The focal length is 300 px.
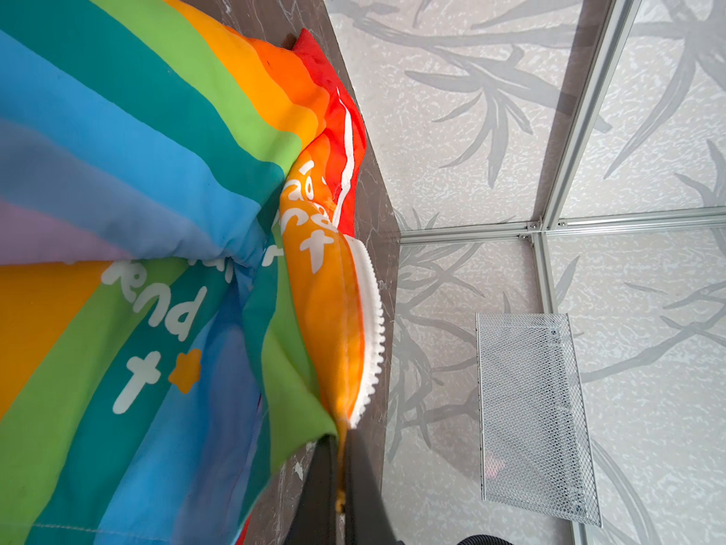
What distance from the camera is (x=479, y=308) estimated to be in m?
0.84

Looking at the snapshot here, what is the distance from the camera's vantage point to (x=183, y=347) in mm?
185

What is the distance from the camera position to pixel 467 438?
2.366 feet

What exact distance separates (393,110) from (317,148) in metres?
0.41

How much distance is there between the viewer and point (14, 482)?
10.9 cm

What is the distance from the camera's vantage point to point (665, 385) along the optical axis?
66.9 cm

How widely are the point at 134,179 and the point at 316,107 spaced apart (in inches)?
6.88

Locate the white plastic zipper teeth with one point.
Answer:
[371,330]

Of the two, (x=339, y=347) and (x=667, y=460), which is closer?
(x=339, y=347)

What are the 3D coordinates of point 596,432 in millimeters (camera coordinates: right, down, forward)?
(479, 308, 668)

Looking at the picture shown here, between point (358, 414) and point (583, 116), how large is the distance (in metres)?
0.67

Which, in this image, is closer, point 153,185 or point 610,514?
point 153,185

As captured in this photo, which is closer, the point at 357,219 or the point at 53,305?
the point at 53,305

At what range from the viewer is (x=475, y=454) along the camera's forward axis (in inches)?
27.75

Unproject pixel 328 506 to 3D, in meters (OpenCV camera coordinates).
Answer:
(-0.008, 0.047, 0.066)

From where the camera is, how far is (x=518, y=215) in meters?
0.86

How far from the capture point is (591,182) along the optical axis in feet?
2.39

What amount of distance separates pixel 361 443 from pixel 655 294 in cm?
92.7
